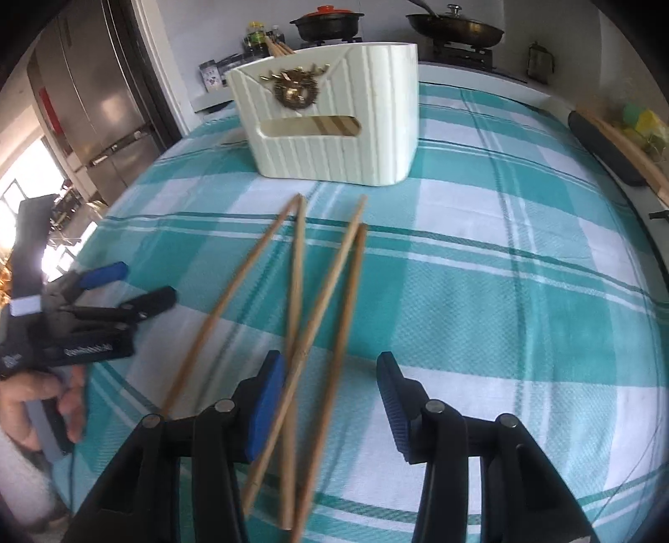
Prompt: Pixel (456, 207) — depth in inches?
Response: 7.3in.

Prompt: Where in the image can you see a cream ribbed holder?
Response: (334, 125)

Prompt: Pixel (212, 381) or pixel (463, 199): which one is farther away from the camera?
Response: Pixel (463, 199).

